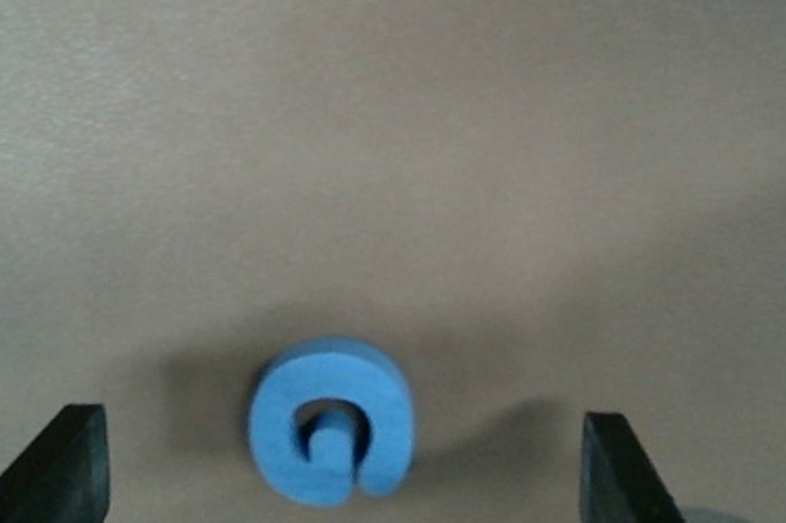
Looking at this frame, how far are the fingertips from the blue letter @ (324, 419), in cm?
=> Right now, the blue letter @ (324, 419) is 1.1 cm from the gripper tips.
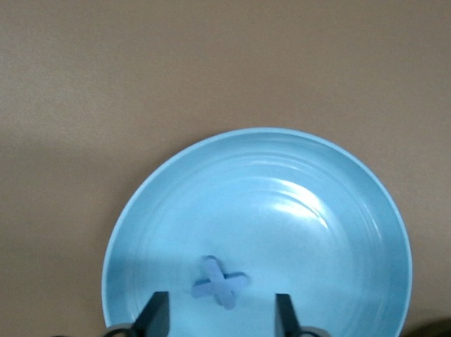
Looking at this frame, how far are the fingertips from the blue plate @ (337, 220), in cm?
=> Right now, the blue plate @ (337, 220) is 10.5 cm from the gripper tips.
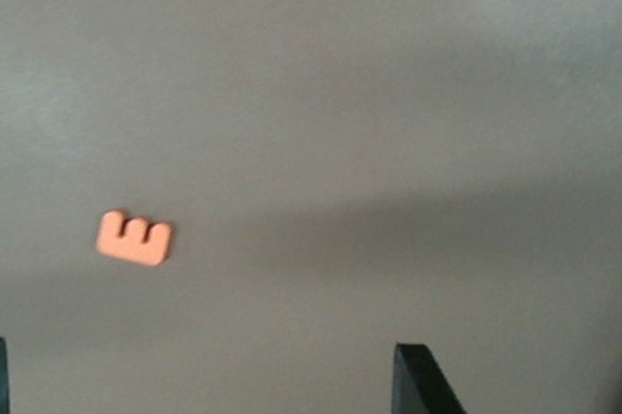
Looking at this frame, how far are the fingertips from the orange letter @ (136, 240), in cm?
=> Right now, the orange letter @ (136, 240) is 14.9 cm from the gripper tips.
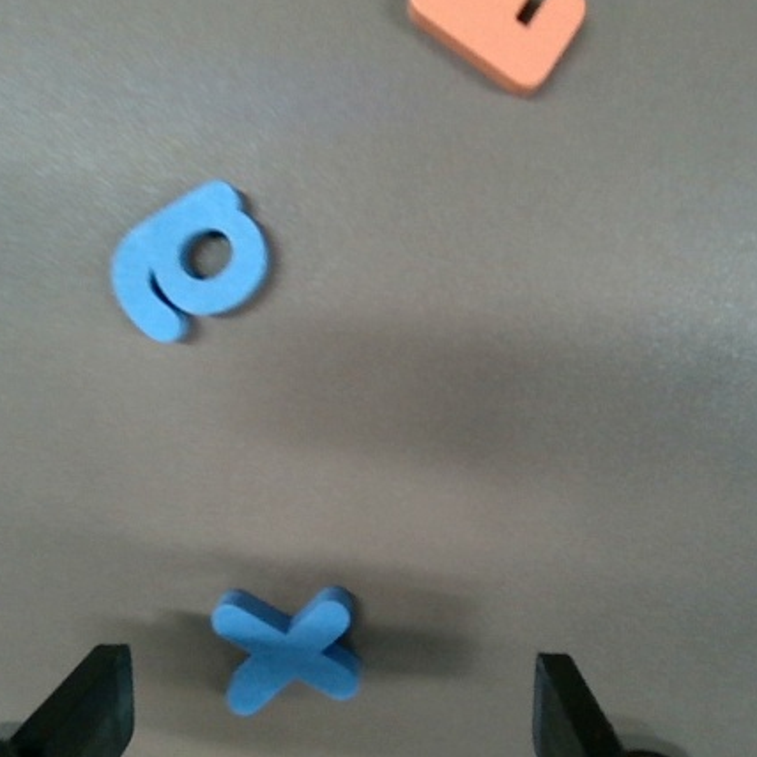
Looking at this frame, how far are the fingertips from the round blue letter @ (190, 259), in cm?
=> Right now, the round blue letter @ (190, 259) is 10.4 cm from the gripper tips.
